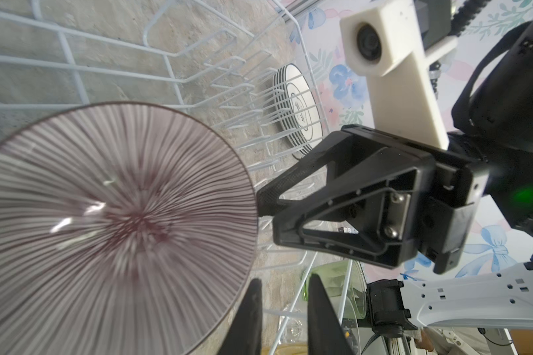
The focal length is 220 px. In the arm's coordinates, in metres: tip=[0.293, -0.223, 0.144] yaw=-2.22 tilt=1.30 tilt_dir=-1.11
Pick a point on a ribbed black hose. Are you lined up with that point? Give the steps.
Ribbed black hose: pixel (474, 0)
Where the gripper would land if lowered straight down: (114, 302)
Error right in the picture ~ 0.007 m
Error up in the picture ~ 0.116 m
Picture right, in the arm's axes = (cos(yaw), sin(yaw)) = (cos(-2.22), sin(-2.22)) = (-0.605, -0.797)
Picture up, in the arm's axes = (-sin(yaw), cos(yaw)) = (0.797, -0.605)
Move = error right * picture right + error up * picture up = 0.007 * (-0.605, -0.797) + 0.116 * (0.797, -0.605) = (0.088, -0.076) m
New position = tip + move = (0.293, -0.223) + (0.088, -0.076) = (0.381, -0.299) m
Length of the move = sqrt(0.088**2 + (-0.076)**2) = 0.116 m
Lined up (within 0.02 m)? 0.116 >= 0.02, so no
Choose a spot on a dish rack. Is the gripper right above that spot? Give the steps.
Dish rack: pixel (251, 103)
Where the gripper would land if lowered straight down: (114, 302)
Error right in the picture ~ 0.112 m
Error up in the picture ~ 0.276 m
Picture right, in the arm's axes = (cos(yaw), sin(yaw)) = (cos(-2.22), sin(-2.22)) = (-0.605, -0.797)
Picture up, in the arm's axes = (-sin(yaw), cos(yaw)) = (0.797, -0.605)
Move = error right * picture right + error up * picture up = 0.112 * (-0.605, -0.797) + 0.276 * (0.797, -0.605) = (0.152, -0.256) m
New position = tip + move = (0.293, -0.223) + (0.152, -0.256) = (0.445, -0.479) m
Length of the move = sqrt(0.152**2 + (-0.256)**2) = 0.298 m
Lined up (within 0.02 m)? 0.298 >= 0.02, so no
